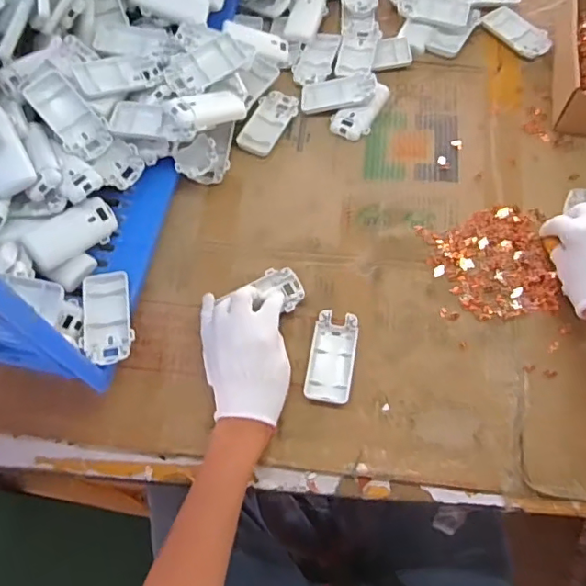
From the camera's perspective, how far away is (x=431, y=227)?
2.035ft

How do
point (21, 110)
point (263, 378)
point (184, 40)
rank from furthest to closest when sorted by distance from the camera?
1. point (184, 40)
2. point (21, 110)
3. point (263, 378)

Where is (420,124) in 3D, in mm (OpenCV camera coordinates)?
(157, -208, 675)

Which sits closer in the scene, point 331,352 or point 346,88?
point 331,352

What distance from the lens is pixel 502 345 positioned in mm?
563

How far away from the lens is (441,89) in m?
0.69

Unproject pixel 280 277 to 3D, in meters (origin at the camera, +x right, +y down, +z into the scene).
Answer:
(-0.014, -0.017, 0.595)

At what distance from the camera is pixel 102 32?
2.109 ft

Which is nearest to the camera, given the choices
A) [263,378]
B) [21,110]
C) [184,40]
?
[263,378]

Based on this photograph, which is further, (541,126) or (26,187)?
(541,126)

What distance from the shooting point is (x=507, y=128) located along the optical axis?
26.31 inches

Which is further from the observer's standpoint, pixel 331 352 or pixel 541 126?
pixel 541 126

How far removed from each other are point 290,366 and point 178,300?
0.466 feet

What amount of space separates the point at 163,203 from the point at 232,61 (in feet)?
0.61

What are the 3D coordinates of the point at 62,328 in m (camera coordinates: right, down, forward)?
(-0.224, 0.034, 0.531)

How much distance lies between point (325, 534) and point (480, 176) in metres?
0.71

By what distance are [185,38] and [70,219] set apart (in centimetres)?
26.7

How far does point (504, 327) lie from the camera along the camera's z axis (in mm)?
567

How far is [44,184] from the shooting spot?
550 millimetres

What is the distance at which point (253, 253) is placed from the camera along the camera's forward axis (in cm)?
61.6

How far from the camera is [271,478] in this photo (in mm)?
532

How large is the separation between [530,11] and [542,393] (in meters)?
0.53

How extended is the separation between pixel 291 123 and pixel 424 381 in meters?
0.35
